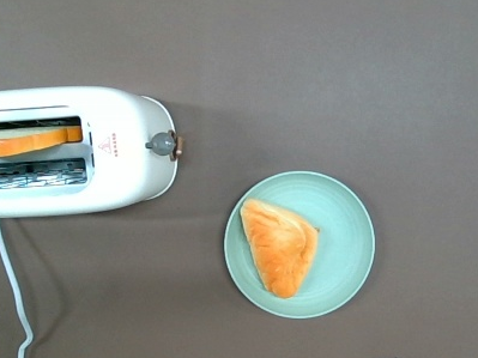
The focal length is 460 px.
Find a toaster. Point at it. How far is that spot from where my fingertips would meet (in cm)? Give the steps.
Where the fingertips would meet: pixel (245, 356), depth ≈ 15.5 cm
Toaster: pixel (116, 151), depth ≈ 46.3 cm
Forward = object depth - fingertip depth = 46.3 - 15.5 = 30.8 cm
Right of the fingertips ≈ -14.9 cm
Down from the fingertips ≈ -10.0 cm
Total distance = √(forward² + right² + down²) = √(30.8² + (-14.9)² + (-10.0)²) = 35.6 cm
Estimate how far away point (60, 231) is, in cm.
63.3
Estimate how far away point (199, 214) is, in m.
0.631
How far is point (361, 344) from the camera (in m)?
0.647
